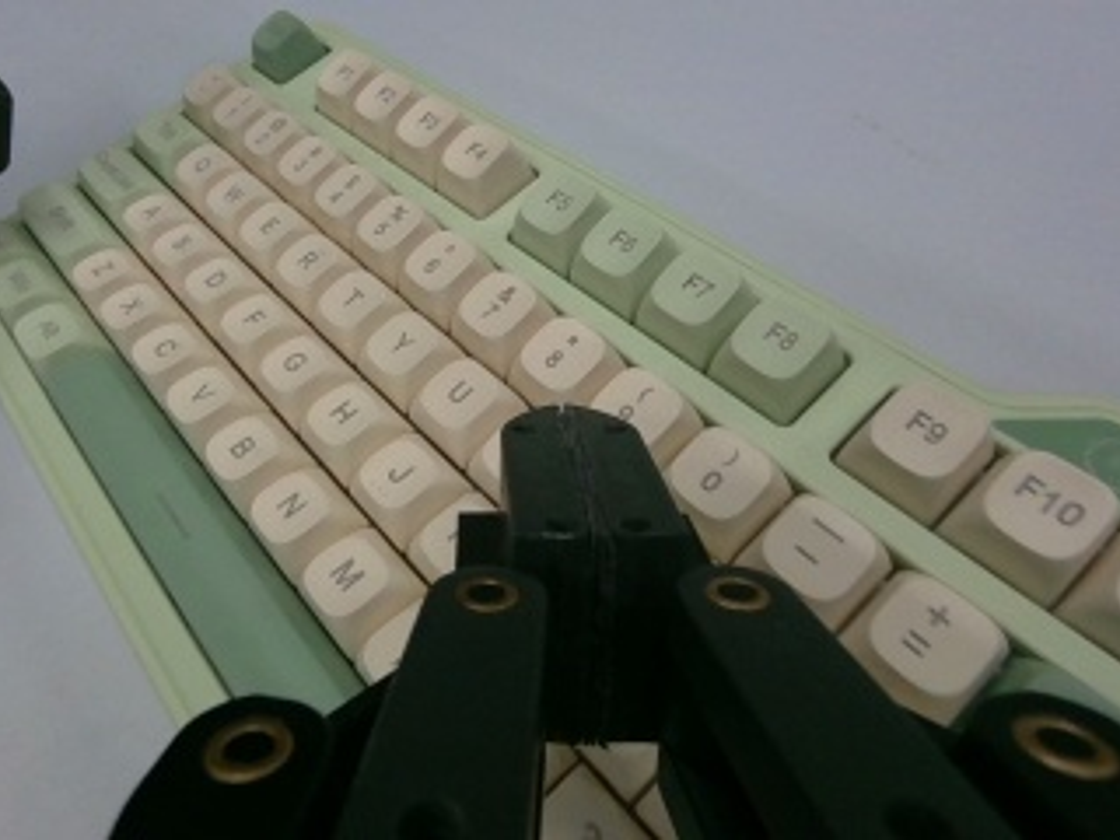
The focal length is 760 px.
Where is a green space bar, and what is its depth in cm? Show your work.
Location: (271, 656)
Edges: (150, 562), (229, 504)
Apparent size = √((229 − 150)² + (562 − 504)²) = 98 px
Actual size ≈ 1.8 cm
Distance from the camera = focal length × actual size / apparent size = 760 × 1.8 / 98 = 14.0 cm
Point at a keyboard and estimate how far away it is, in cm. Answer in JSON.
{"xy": [323, 274], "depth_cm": 17.4}
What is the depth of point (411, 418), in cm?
15.3
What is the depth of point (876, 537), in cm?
11.5
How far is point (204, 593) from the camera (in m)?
0.137
